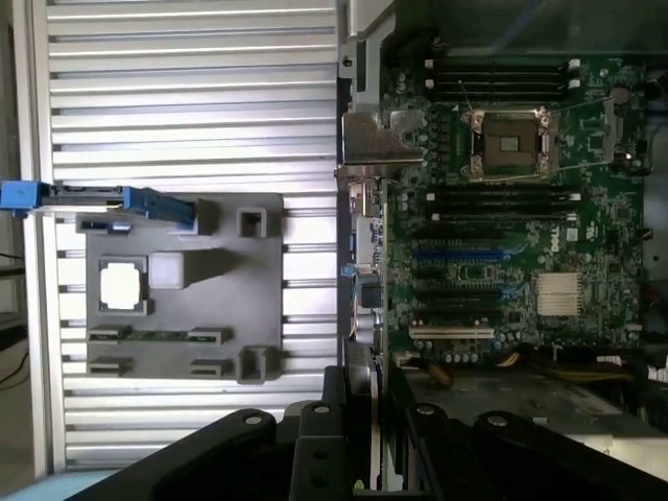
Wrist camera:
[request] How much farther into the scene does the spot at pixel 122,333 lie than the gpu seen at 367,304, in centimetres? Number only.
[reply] 29.6
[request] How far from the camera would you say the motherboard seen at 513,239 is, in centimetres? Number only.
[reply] 43.1
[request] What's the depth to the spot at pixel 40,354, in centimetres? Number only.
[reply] 46.5
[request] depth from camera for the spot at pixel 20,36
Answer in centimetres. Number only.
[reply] 45.2
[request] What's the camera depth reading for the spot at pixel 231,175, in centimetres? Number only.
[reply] 45.7
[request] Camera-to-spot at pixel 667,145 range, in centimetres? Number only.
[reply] 43.0
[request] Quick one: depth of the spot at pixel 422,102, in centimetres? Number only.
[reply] 42.6
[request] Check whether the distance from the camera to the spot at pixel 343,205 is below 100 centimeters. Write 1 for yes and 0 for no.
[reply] 1
